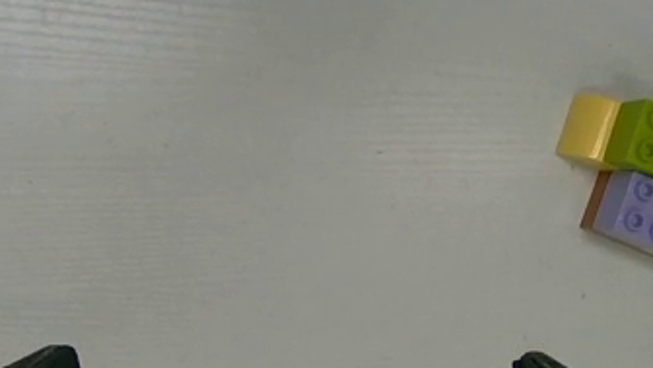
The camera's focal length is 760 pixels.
Were the lime brick at (650, 141) dragged directly away from the gripper, would it drift right or left in this view?
right
In an upside-down mirrored copy of this picture, flipped only top to bottom, which half holds the small yellow plastic brick at (593, 111): left or right?
right
